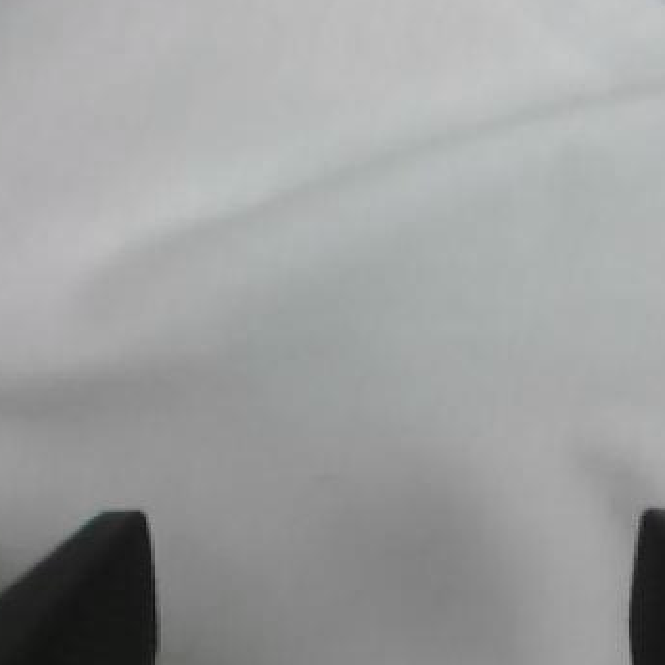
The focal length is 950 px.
- L/R offset from the fingertips to the cloth @ (386, 252): 2 millimetres left.
- the cloth @ (386, 252) along-axis offset from the gripper tips: 57 millimetres.
- gripper-frame up/down to the cloth @ (386, 252): 26 millimetres up.
